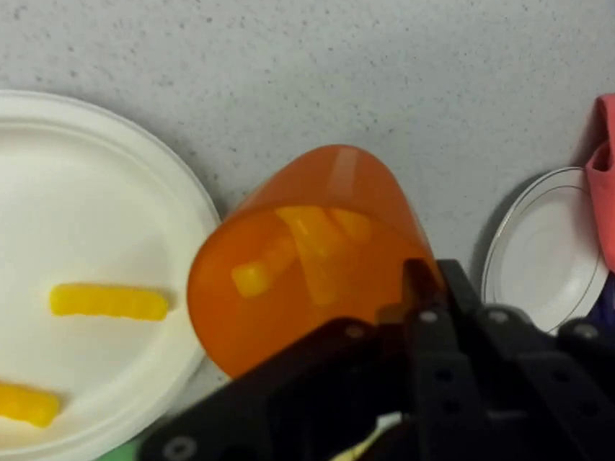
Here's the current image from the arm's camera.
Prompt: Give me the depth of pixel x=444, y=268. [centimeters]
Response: Somewhere near 15.8 centimeters.

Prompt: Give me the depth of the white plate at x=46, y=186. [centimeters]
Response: Somewhere near 23.6 centimeters.

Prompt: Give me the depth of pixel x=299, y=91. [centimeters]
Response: Somewhere near 28.8 centimeters.

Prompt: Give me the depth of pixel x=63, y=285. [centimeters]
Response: Somewhere near 25.2 centimeters.

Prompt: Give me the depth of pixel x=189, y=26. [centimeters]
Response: Somewhere near 25.3 centimeters.

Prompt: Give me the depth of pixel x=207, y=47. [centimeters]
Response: Somewhere near 25.9 centimeters.

